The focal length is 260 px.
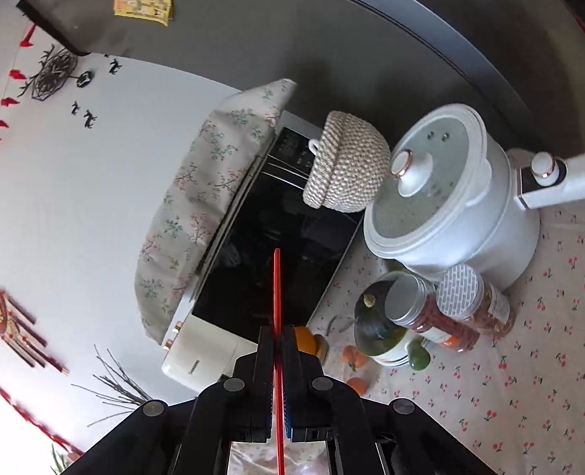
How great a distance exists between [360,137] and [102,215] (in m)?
0.861

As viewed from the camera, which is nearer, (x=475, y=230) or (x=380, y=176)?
(x=475, y=230)

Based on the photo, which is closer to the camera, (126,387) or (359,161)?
(359,161)

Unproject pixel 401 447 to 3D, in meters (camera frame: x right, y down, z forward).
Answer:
(0.029, 0.052, 0.046)

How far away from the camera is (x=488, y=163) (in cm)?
18.2

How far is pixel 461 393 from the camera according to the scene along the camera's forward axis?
0.811 feet

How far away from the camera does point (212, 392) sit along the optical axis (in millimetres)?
65

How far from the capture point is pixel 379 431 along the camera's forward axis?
5.7cm

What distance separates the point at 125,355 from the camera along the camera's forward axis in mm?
770

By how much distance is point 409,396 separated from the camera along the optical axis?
0.326m

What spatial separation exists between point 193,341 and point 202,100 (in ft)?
2.506

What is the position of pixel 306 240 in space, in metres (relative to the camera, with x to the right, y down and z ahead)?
(0.029, 0.006, 0.545)

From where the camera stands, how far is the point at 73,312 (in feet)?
2.387

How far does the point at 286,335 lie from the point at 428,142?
32.0 centimetres

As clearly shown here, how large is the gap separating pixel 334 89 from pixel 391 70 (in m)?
0.185

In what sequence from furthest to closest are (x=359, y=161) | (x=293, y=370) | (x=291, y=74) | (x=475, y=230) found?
1. (x=291, y=74)
2. (x=359, y=161)
3. (x=475, y=230)
4. (x=293, y=370)

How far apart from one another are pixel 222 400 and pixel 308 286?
1.626ft

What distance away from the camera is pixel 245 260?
520mm

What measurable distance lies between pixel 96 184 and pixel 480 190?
1036mm

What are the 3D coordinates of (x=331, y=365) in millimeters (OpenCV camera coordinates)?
(76, 237, 442)

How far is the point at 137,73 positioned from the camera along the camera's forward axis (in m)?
0.730

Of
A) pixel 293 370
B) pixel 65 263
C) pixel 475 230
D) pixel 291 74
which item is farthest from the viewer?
pixel 65 263

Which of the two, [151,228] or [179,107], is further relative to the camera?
[179,107]
